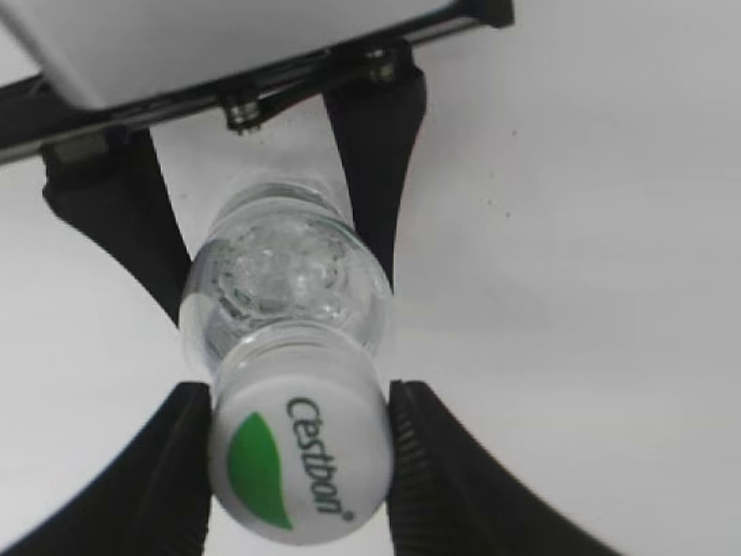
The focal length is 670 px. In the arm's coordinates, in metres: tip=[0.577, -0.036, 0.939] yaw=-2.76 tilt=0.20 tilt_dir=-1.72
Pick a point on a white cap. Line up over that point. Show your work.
White cap: pixel (300, 442)
Where the gripper would land: (302, 433)
Offset right in the picture ≈ -0.002 m
Offset up in the picture ≈ 0.007 m
Picture right, in the arm's axes = (cos(yaw), sin(yaw)) = (cos(-2.76), sin(-2.76)) = (-0.928, -0.372)
Picture up, in the arm's axes = (-sin(yaw), cos(yaw)) = (0.372, -0.928)
Move = offset right × picture right + offset up × picture up = -0.002 × (-0.928, -0.372) + 0.007 × (0.372, -0.928) = (0.004, -0.006) m
Target = tip + move = (0.577, -0.036) + (0.004, -0.006) = (0.581, -0.042) m
Length of the move = √(0.004² + (-0.006)²) = 0.007 m
Lined up before the move (within 0.02 m)? 0.007 < 0.02, so yes
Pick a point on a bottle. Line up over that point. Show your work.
Bottle: pixel (285, 308)
Where the gripper would land: (302, 433)
Offset right in the picture ≈ 0.001 m
Offset up in the picture ≈ 0.013 m
Picture right, in the arm's axes = (cos(yaw), sin(yaw)) = (cos(-2.76), sin(-2.76)) = (-0.928, -0.372)
Picture up, in the arm's axes = (-sin(yaw), cos(yaw)) = (0.372, -0.928)
Move = offset right × picture right + offset up × picture up = 0.001 × (-0.928, -0.372) + 0.013 × (0.372, -0.928) = (0.004, -0.012) m
Target = tip + move = (0.577, -0.036) + (0.004, -0.012) = (0.581, -0.048) m
Length of the move = √(0.004² + (-0.012)²) = 0.013 m
Lined up before the move (within 0.02 m)? 0.013 < 0.02, so yes
